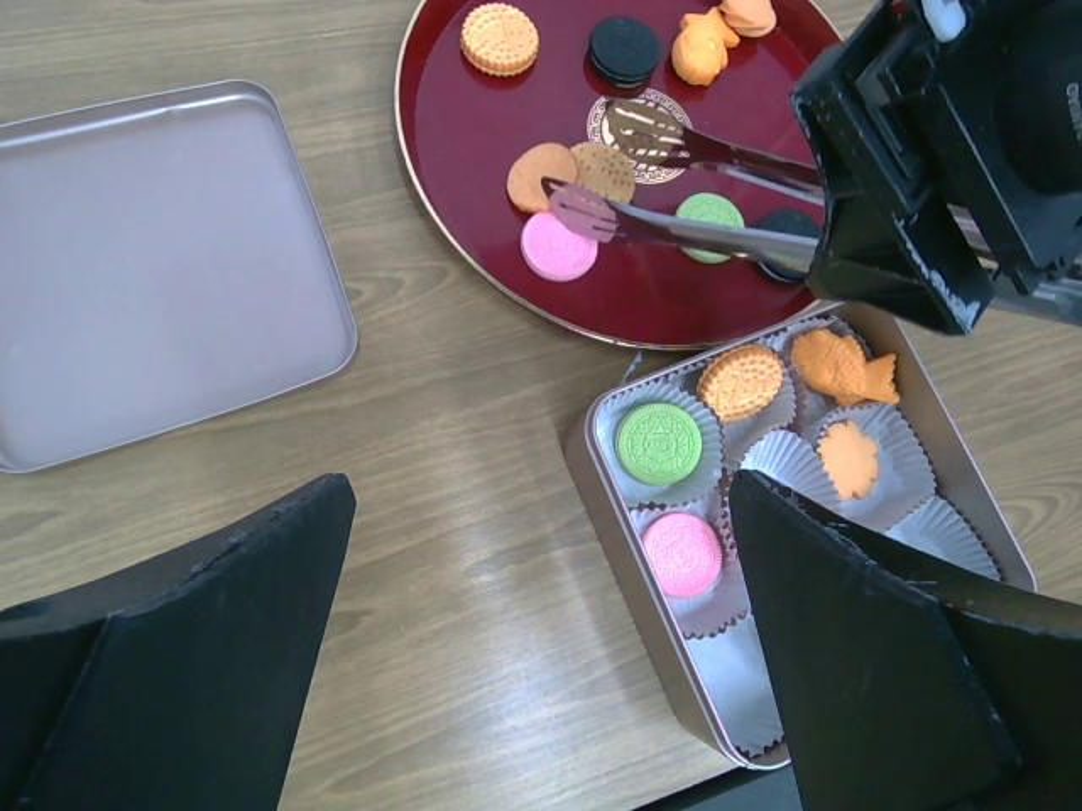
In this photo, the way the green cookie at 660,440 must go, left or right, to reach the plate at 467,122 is left.
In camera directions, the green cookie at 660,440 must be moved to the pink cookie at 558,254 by 5.3cm to the left, 10.5cm up and 2.6cm forward.
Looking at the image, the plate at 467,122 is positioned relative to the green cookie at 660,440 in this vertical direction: up.
